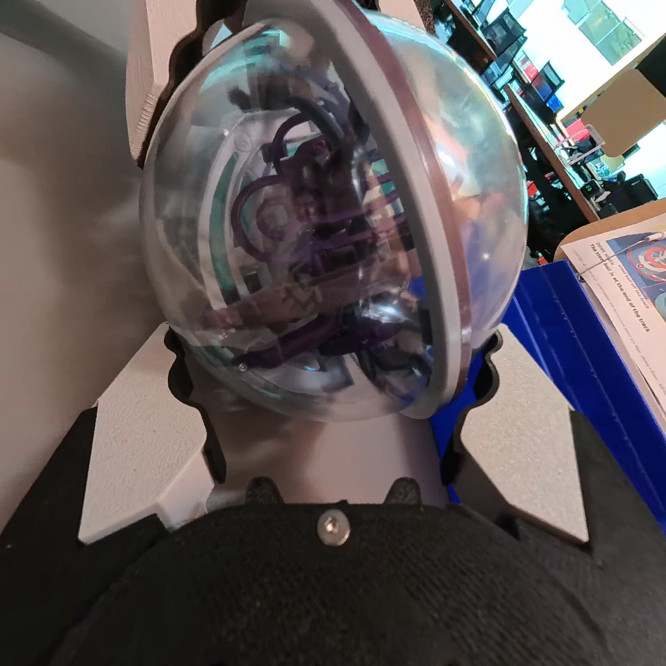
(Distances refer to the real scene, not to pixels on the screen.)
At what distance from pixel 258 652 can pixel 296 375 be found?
0.203ft

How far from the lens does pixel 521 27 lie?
2.860 m

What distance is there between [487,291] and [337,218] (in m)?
0.047

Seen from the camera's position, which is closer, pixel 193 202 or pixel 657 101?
pixel 193 202

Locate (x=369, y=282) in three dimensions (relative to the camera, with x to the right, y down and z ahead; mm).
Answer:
(10, -13, 72)

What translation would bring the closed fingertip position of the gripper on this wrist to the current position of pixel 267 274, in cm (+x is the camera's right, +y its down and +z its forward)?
(-1.8, -0.2, -7.3)

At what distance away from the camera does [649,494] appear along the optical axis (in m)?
0.261

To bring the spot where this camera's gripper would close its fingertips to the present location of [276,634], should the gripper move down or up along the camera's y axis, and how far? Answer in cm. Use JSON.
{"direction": "down", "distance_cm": 5.6}

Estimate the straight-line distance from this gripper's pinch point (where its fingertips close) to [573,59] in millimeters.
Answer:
7465

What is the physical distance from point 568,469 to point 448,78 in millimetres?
100

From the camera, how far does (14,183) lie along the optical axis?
14.4 cm

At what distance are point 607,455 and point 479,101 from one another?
0.097m

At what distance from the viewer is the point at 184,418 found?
0.074m

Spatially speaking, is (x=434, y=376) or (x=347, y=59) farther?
(x=434, y=376)

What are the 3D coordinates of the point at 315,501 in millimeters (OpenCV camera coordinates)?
(-10, 100, 166)

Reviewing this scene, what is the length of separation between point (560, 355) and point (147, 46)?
0.422 m

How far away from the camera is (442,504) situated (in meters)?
0.219

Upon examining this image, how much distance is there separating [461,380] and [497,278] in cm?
3.3

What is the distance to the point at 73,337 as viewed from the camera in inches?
5.25

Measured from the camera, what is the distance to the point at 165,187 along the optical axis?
0.282 feet

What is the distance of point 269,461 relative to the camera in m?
0.160

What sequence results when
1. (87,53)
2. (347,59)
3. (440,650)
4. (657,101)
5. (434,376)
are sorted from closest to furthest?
(440,650), (347,59), (434,376), (87,53), (657,101)

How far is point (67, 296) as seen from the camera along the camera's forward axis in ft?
0.453

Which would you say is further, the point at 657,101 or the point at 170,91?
the point at 657,101

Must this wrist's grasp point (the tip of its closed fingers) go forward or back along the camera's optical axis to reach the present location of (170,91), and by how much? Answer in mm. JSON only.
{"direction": "back", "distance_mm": 55}

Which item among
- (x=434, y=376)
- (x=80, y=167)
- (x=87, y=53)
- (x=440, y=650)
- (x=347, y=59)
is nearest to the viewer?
(x=440, y=650)

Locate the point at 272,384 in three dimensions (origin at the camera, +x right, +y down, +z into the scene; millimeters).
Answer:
(-21, 18, 96)
